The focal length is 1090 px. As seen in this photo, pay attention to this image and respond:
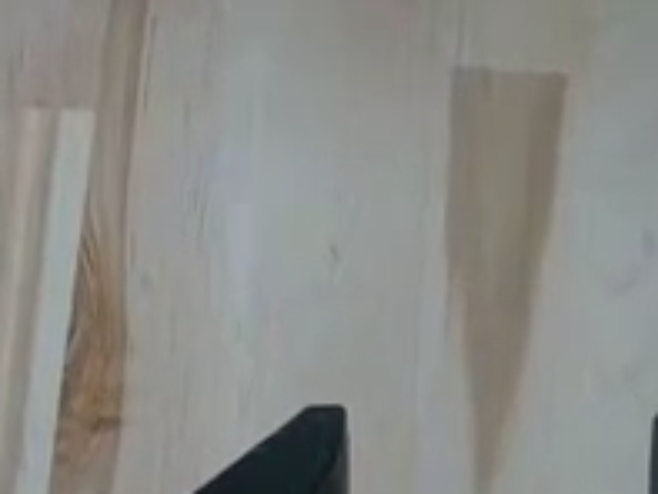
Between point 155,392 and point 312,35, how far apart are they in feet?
0.349

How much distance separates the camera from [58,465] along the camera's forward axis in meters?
0.269

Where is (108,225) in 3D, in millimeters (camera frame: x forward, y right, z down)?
(287, -57, -5)

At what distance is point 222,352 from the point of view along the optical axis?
27.6cm

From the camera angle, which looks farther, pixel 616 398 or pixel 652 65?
pixel 652 65

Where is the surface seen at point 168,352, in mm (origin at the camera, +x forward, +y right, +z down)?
(276, -40, 27)

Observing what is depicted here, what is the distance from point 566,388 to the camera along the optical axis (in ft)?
0.891

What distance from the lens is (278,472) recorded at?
8.8cm

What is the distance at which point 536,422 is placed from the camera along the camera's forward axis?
269 mm

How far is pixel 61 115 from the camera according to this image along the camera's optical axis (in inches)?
11.67

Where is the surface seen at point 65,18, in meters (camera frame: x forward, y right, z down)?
(0.305, -0.072, -0.063)

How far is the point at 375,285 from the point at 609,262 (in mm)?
62

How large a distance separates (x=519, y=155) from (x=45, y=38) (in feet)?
0.438

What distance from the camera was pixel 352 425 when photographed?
0.270m

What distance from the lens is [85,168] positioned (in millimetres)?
292

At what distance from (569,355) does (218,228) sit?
0.097 metres

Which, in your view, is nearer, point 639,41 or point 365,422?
point 365,422

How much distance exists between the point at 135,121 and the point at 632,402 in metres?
0.150

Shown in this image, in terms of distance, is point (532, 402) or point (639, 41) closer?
point (532, 402)

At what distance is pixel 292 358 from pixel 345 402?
1.8 cm

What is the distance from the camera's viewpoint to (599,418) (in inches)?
10.60
